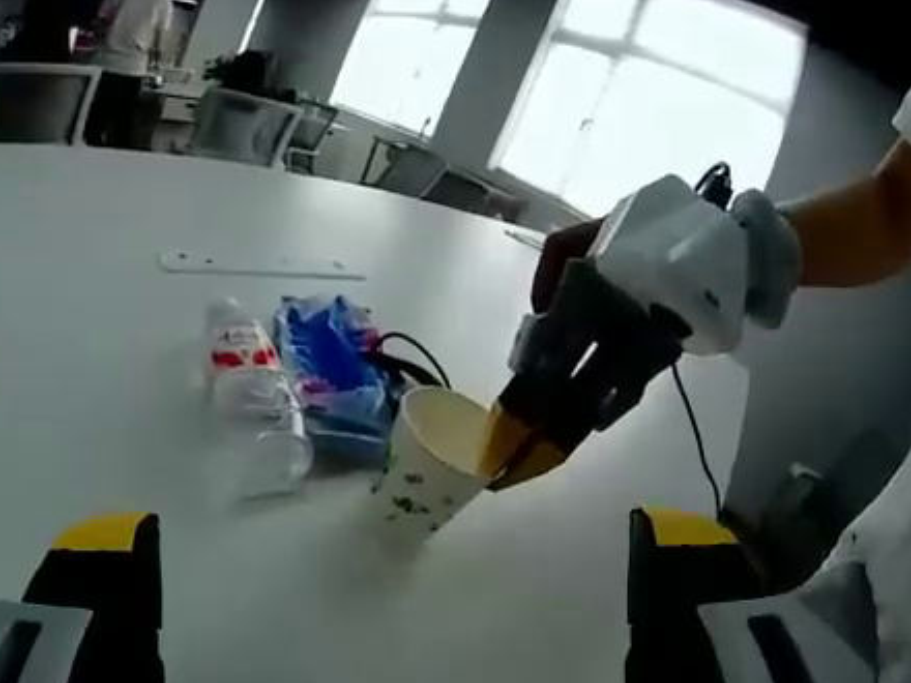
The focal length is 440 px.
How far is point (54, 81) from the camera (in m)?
0.919
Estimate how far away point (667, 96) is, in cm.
196.4
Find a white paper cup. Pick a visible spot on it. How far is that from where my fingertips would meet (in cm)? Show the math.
Where the fingertips would meet: at (385, 494), depth: about 12.4 cm
White paper cup: at (431, 479), depth: about 22.1 cm
Forward = object depth - fingertip depth = 22.1 - 12.4 = 9.7 cm
Right of the fingertips: about 2.3 cm
Down from the fingertips: about 3.0 cm
Straight-line distance = sqrt(forward^2 + right^2 + down^2) = sqrt(9.7^2 + 2.3^2 + 3.0^2) = 10.4 cm
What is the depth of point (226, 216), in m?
0.655
